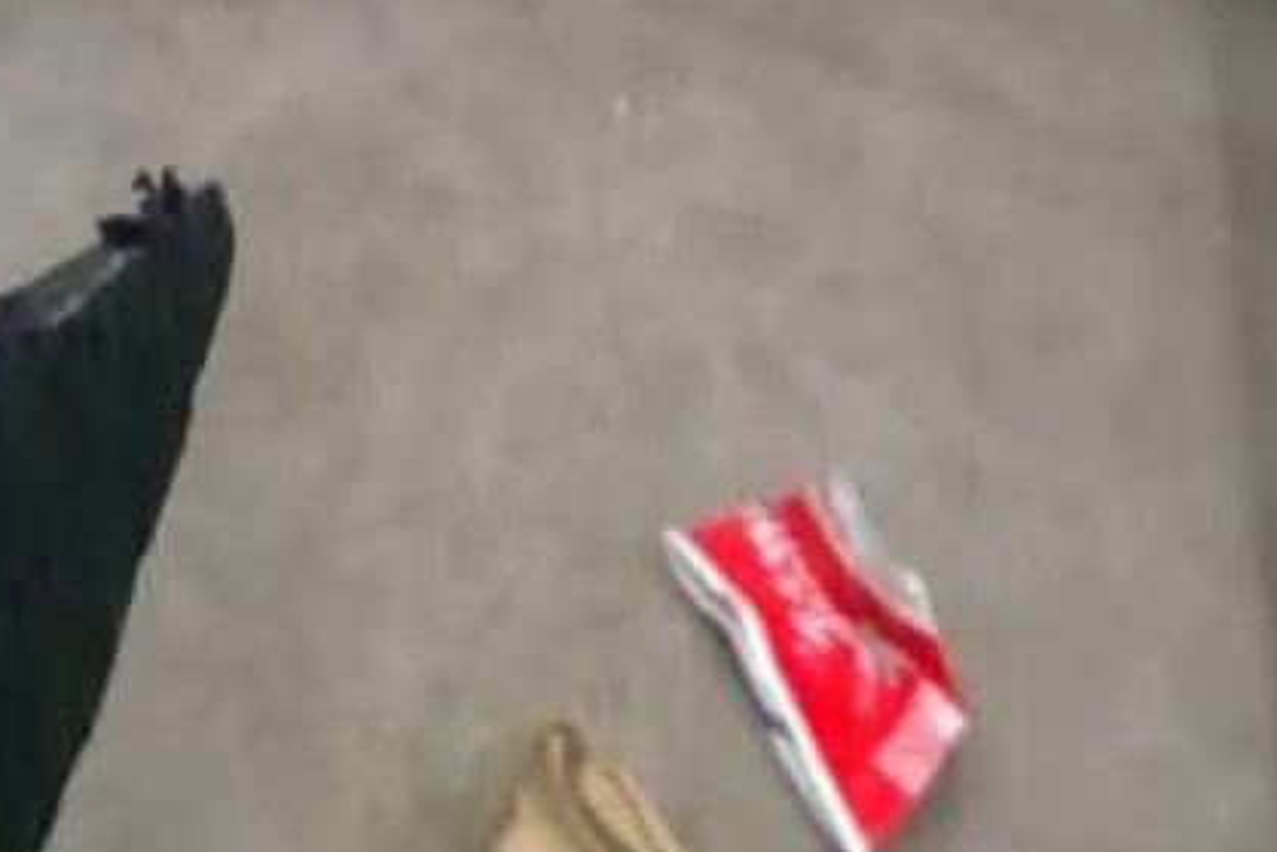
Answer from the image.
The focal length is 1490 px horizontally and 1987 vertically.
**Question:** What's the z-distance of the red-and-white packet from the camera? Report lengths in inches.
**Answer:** That's 27.1 inches.

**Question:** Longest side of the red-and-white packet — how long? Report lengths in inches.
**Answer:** About 5.8 inches.

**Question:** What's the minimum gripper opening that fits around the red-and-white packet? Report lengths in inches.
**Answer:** 3.3 inches wide.

